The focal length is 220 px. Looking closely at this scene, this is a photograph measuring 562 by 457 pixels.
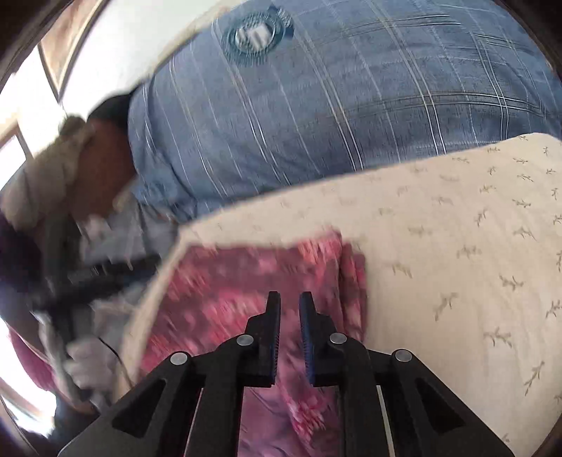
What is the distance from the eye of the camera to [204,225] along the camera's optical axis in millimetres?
355

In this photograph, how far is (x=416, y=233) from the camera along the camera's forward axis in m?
0.17

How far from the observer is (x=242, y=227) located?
29.9 centimetres

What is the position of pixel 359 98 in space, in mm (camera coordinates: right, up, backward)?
(124, 231, -285)

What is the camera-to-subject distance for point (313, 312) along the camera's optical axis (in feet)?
0.32

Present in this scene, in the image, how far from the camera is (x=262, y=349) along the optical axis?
0.07 m

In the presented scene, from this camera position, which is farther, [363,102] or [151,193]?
[151,193]

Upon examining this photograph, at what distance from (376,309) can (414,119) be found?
1.025 ft

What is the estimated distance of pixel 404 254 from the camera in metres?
0.16

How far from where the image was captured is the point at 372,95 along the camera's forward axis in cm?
27.4

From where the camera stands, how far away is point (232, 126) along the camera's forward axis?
382 millimetres

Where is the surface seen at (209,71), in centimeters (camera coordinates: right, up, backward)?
(-16.1, 35.9, -33.9)

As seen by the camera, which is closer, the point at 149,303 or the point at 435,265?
the point at 435,265

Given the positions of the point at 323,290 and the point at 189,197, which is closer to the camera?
the point at 323,290

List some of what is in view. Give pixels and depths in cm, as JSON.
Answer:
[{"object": "sheet", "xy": [439, 229], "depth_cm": 15.6}, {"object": "big blue plaid pillow", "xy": [334, 105], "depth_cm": 30.6}]

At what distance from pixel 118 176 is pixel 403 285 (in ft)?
2.52

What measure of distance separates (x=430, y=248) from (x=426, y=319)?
0.06m

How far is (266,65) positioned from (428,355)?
1.526ft
